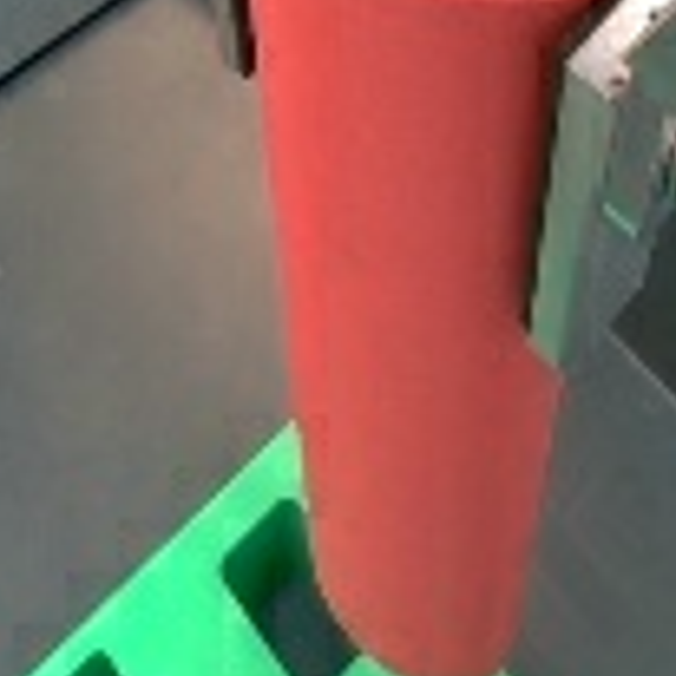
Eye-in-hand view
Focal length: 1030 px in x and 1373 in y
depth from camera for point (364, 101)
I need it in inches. 5
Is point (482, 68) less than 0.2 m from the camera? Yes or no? Yes.
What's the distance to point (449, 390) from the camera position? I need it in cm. 16
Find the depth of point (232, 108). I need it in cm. 54
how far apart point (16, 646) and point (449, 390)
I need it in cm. 30
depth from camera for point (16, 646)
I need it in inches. 16
